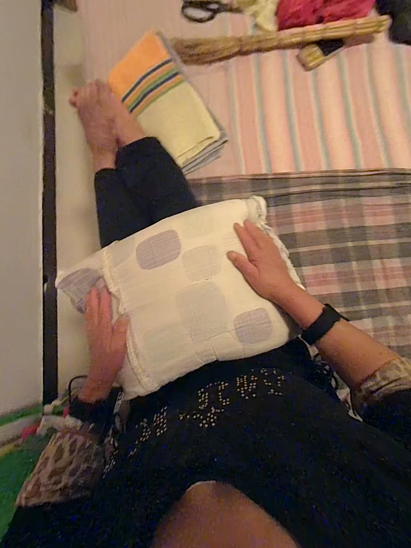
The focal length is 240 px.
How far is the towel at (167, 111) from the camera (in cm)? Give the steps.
Edge pixels: (128, 51), (211, 161)
Physical size ≈ 35.3 cm
Apparent size = √((211 - 128)² + (161 - 51)²) = 138 px
Distance = focal length · physical size / apparent size = 240 · 35.3 / 138 = 61.4 cm
